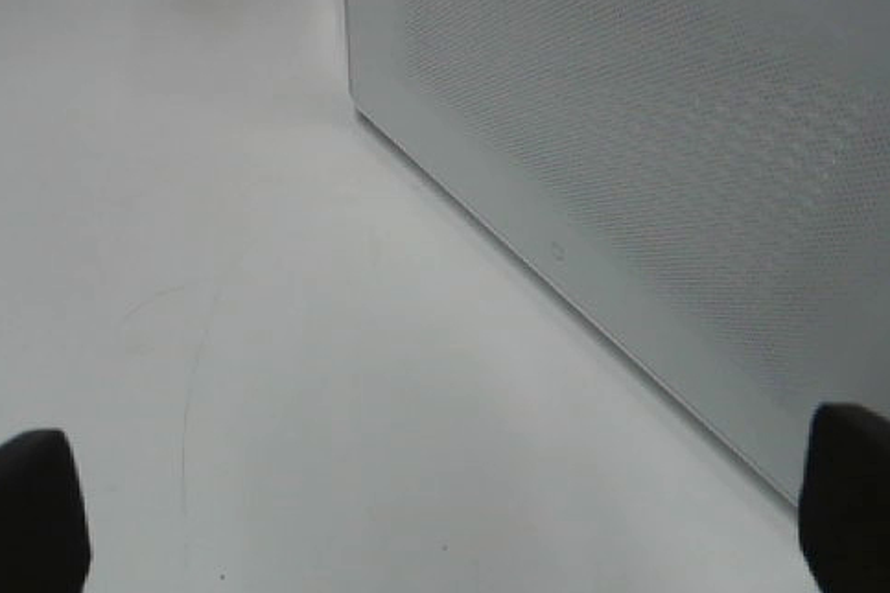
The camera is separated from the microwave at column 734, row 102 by 31.1 cm.
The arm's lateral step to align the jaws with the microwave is 10.1 cm right.
